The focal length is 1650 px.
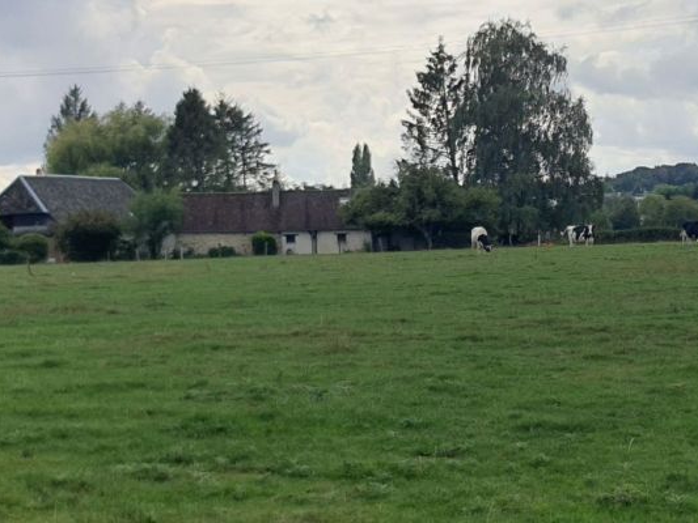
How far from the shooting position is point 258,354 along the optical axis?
21.4 m

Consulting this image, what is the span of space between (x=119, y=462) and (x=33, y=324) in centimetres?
1516

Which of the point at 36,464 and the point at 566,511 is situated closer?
the point at 566,511

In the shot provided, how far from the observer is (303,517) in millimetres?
10880

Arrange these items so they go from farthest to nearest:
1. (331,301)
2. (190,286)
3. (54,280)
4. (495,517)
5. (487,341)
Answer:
(54,280) > (190,286) > (331,301) > (487,341) > (495,517)

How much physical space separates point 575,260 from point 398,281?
8430 mm

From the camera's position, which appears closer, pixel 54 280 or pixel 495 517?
pixel 495 517

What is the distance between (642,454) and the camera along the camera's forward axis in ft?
42.6

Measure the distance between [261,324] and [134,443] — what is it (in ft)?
40.3

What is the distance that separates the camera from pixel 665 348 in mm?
20895

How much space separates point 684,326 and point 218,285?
54.9ft

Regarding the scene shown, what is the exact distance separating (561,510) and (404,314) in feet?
55.2

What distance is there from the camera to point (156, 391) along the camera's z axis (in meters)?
17.7

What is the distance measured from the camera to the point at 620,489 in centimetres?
1146

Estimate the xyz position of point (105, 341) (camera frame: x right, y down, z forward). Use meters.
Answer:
(-3.42, 1.15, 24.06)

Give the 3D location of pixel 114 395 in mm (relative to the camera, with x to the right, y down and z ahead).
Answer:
(-2393, 1390, 17463)

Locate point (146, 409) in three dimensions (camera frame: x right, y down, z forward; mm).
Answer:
(-1922, 1429, 16178)

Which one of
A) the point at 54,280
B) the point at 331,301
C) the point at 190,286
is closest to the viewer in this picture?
the point at 331,301

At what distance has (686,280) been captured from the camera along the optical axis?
34172 millimetres

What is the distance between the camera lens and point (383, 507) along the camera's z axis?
36.5ft

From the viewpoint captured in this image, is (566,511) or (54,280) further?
(54,280)

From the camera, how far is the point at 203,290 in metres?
36.5

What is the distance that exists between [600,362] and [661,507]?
344 inches
